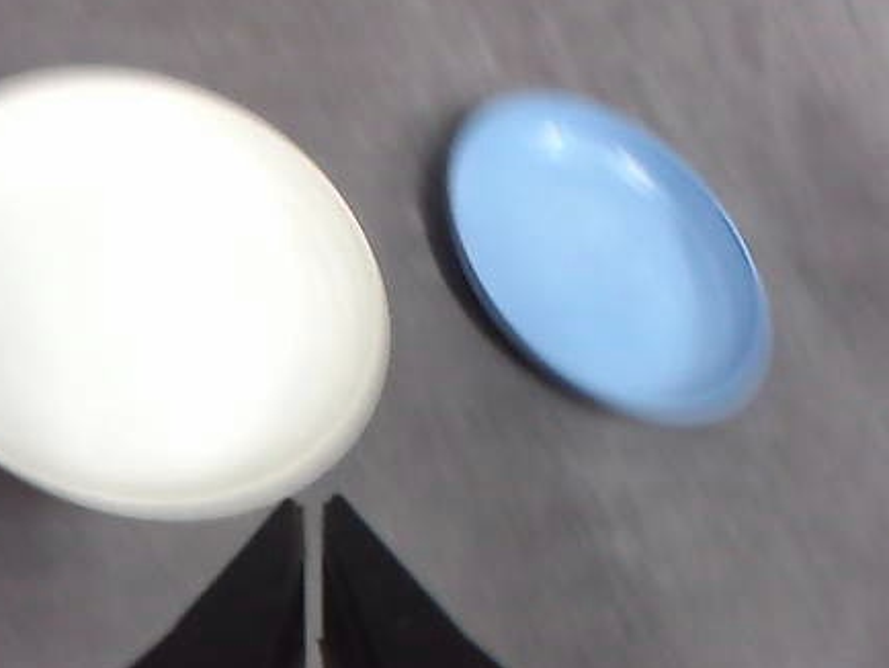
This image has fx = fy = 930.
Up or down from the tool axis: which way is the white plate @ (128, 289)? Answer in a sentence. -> In the gripper's own frame, pointing straight at the white plate @ (128, 289) requires the gripper to move down.
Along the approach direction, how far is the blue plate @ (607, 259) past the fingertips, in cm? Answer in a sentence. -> In the gripper's forward direction, the gap from the tips to the blue plate @ (607, 259) measures 39.3cm.
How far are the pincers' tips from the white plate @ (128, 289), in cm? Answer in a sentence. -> Distance from the claw tips to the white plate @ (128, 289) is estimated at 28.3cm.
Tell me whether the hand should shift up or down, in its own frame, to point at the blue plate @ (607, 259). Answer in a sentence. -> In gripper coordinates, the vertical direction toward the blue plate @ (607, 259) is down.
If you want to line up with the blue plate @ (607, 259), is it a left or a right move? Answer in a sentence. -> Relative to the gripper, the blue plate @ (607, 259) is on the right.
